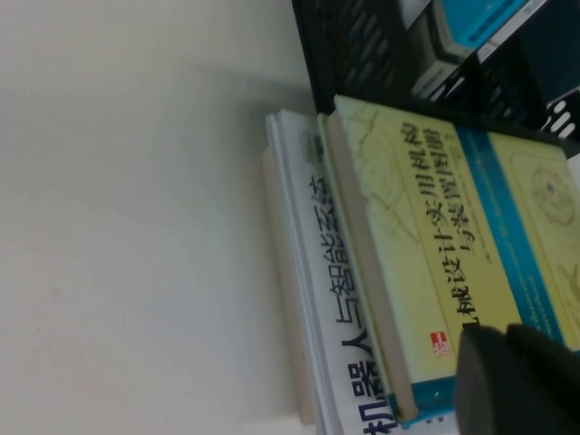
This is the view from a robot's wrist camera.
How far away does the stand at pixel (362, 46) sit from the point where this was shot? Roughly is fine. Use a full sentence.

The camera sees the stand at pixel (362, 46) at a depth of 400 mm.

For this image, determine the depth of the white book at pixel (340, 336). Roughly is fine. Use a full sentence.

The distance between the lens and the white book at pixel (340, 336) is 302 mm.

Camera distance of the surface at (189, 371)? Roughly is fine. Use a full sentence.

From the viewpoint of this photo, the surface at (189, 371) is 298 mm away.

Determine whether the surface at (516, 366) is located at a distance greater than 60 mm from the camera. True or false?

True

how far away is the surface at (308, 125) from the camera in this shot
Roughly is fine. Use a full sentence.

Relative to the camera, the surface at (308, 125) sits at a depth of 358 mm.

